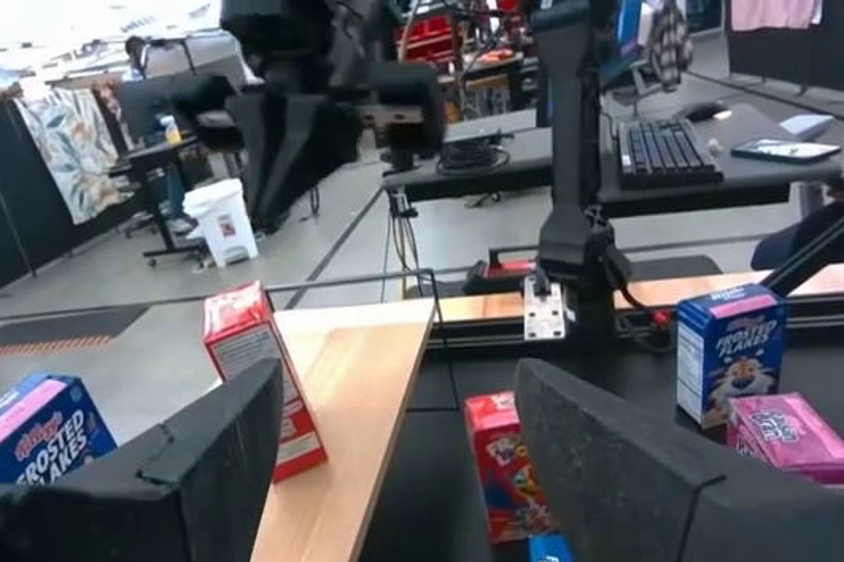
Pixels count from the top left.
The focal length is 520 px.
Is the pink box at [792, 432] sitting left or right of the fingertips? Right
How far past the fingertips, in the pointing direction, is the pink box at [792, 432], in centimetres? ~17.0 cm
